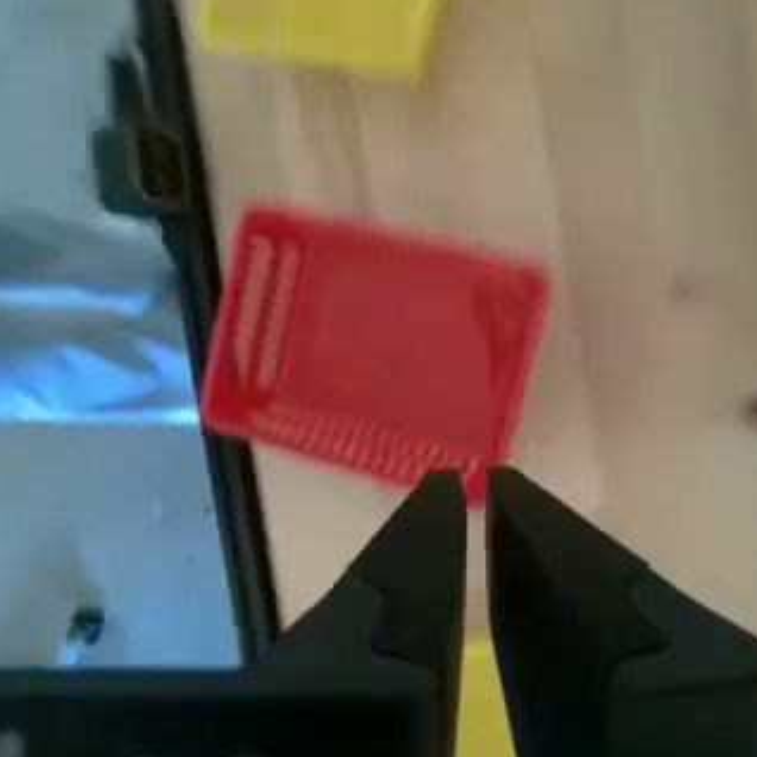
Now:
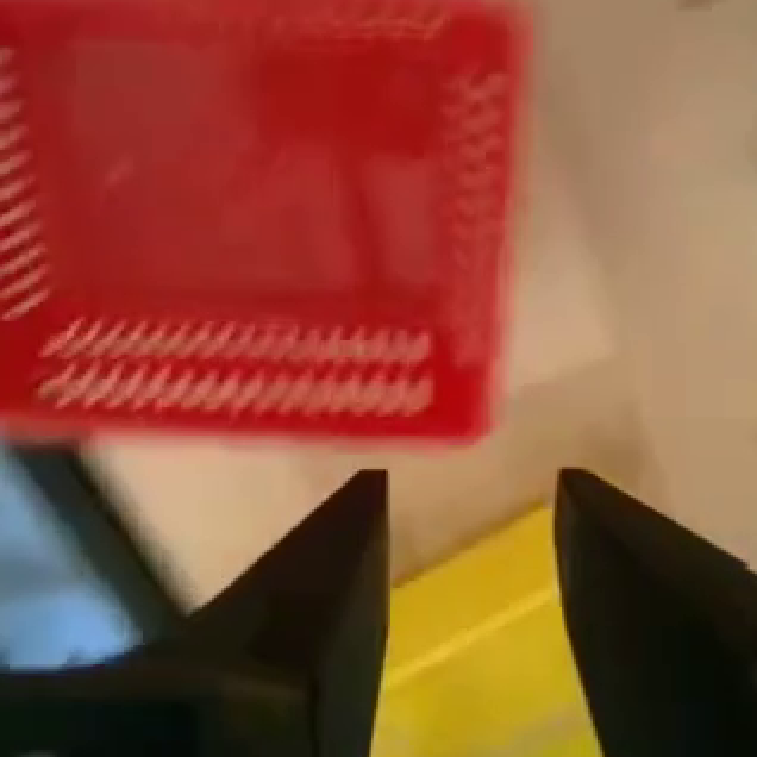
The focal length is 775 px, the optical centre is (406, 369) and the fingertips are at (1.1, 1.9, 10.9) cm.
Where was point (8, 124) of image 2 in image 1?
[288, 291]
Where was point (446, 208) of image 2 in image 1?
[503, 386]
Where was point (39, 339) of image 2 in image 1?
[266, 401]
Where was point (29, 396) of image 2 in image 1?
[247, 422]
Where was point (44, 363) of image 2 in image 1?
[260, 411]
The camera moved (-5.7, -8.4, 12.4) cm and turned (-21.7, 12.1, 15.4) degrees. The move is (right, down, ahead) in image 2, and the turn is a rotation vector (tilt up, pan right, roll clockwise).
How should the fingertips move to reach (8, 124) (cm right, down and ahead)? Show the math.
Same point in image 1: (288, 291)
Lens distortion: small
Without the rotation = (288, 291) rotated by (21.7, -12.1, -15.4) degrees = (23, 21)
Parallax in y = 21 - 124 = -103 px
Pixels from centre = 21 - 369 = -348 px
Depth = (focal length * move down - pixels from centre * move ahead) / parallax = (775 * (-8.4) - (-348) * 12.4) / (-103) = (-6510 - (-4315.2)) / (-103) = -2194.8 / (-103) = 21.3 cm
Right of the camera ≈ -11.1 cm
Down from the camera ≈ -6.8 cm
From the fingertips = (right, down, depth) - fingertips = (-11.1, -6.8, 21.3) - (1.1, 1.9, 10.9) = (-12.2, -8.7, 10.4) cm
If I closed now, would that point be between the fingertips? no
